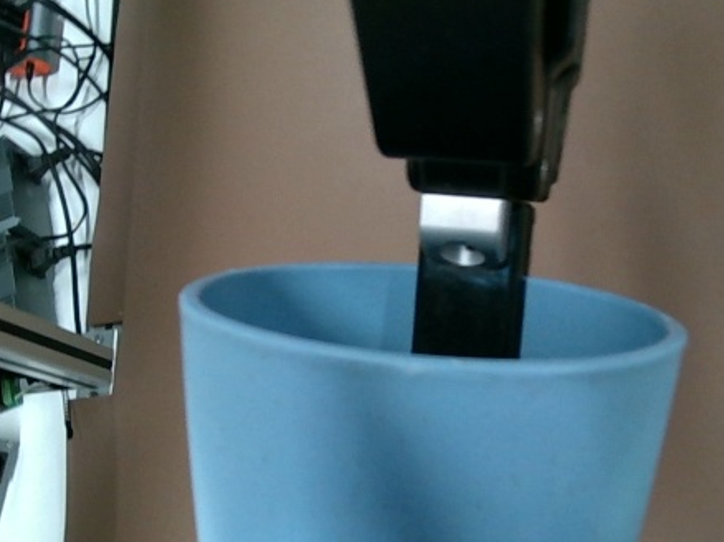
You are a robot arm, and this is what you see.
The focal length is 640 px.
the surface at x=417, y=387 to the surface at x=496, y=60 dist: 55 mm
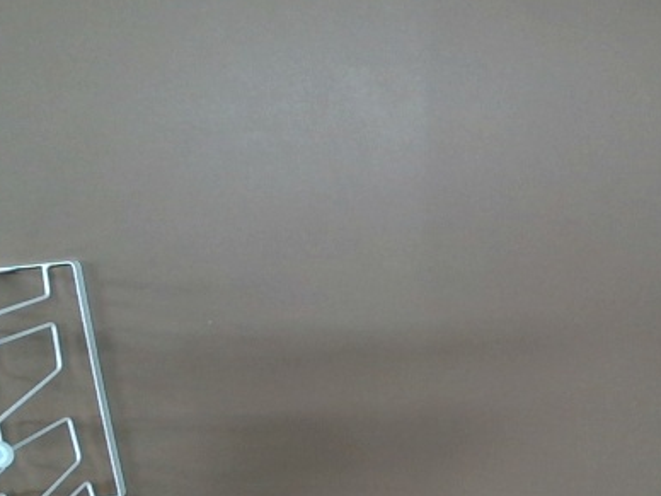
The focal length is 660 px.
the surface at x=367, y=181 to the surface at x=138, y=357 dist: 260 mm
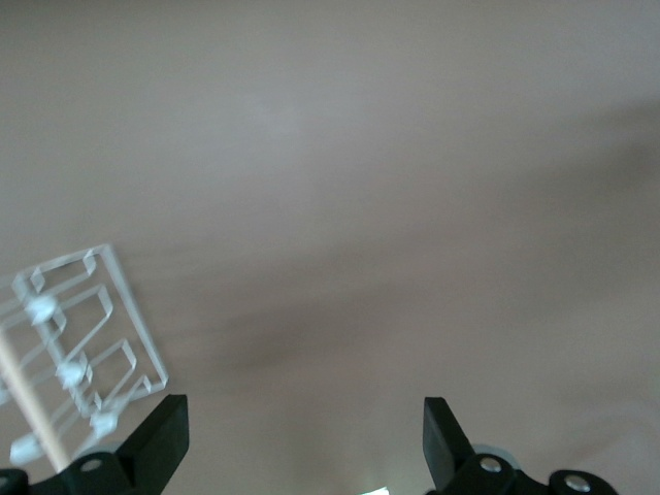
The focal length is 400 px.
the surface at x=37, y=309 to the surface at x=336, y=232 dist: 379 mm
